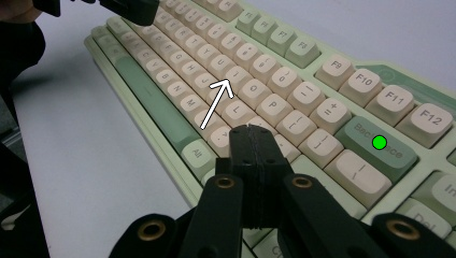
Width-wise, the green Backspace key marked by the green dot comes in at 2 cm.
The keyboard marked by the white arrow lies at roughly 17 cm from the camera.
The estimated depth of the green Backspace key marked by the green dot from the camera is 12 cm.
